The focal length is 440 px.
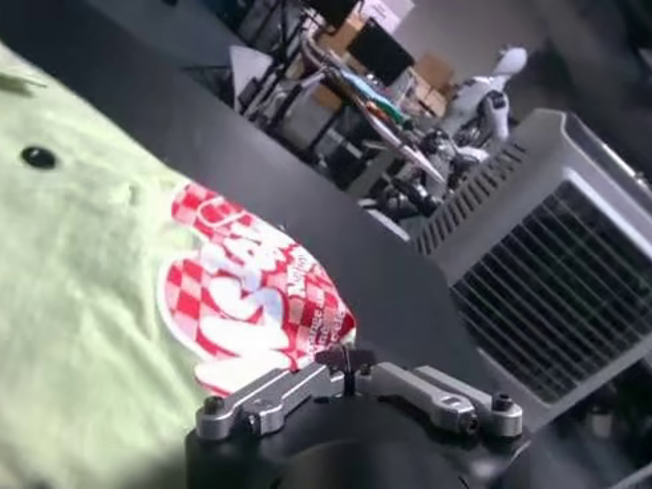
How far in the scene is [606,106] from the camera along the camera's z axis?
6668mm

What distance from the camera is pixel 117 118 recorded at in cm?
31.9

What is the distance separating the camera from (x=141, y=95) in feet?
1.236

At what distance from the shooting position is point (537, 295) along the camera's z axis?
106.3 centimetres

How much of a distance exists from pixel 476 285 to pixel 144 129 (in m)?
0.926

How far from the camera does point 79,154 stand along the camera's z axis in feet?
0.820

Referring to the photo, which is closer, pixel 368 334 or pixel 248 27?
pixel 368 334

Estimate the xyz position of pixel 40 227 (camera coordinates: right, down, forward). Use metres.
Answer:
(-0.129, -0.007, 0.195)

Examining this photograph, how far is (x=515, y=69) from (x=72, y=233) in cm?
276.6

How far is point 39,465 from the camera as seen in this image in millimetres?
135

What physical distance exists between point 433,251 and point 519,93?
7030 millimetres

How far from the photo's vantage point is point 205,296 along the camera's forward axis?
0.730 feet

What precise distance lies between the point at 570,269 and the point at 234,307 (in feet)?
3.351

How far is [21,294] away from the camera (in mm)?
167

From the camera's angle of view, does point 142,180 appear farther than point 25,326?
Yes

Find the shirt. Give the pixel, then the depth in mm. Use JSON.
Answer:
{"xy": [29, 294], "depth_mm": 169}

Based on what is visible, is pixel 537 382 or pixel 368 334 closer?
pixel 368 334

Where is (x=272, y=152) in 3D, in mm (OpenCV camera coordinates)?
(-61, -105, 502)
